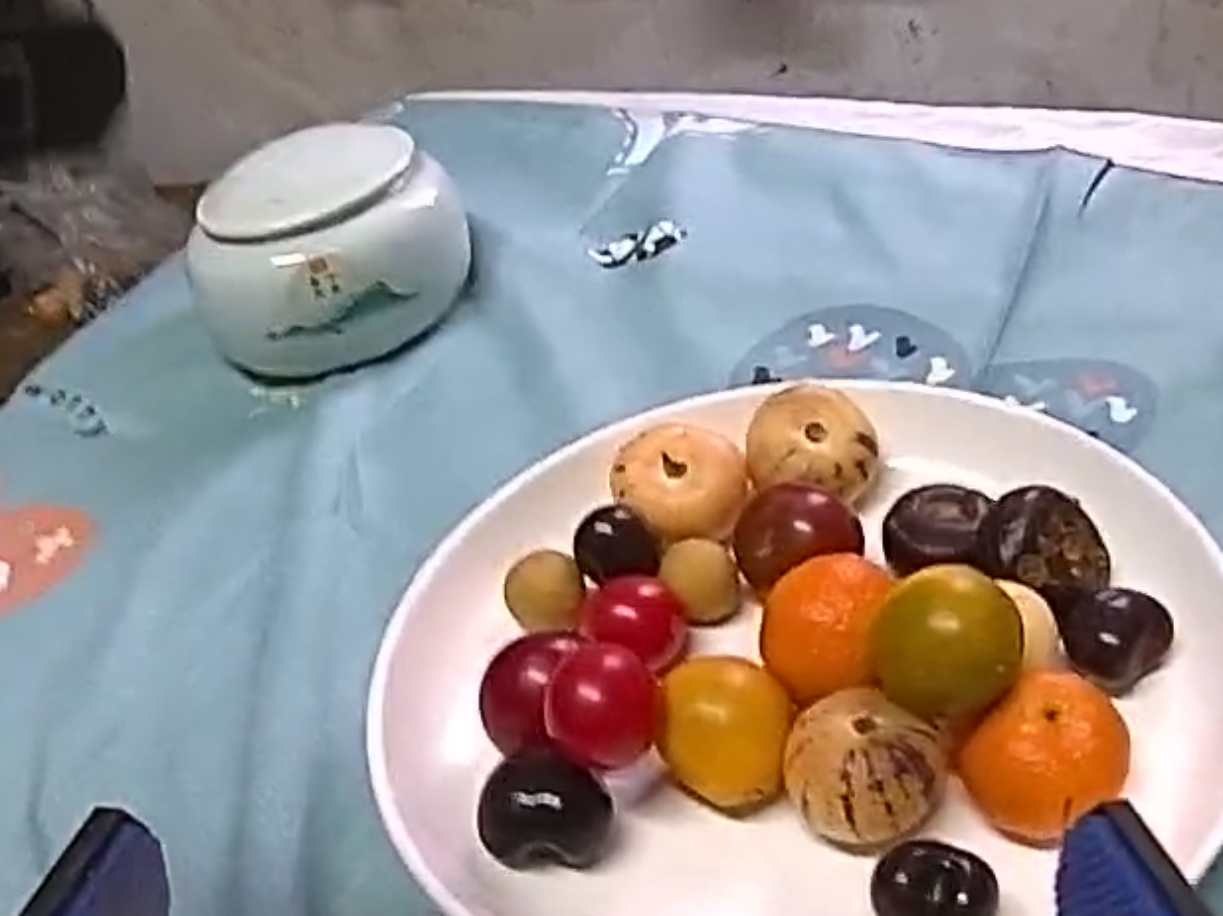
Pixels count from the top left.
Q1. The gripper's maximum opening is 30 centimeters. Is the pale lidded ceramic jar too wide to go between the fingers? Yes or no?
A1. No

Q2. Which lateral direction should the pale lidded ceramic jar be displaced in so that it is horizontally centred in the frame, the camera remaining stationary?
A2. Right

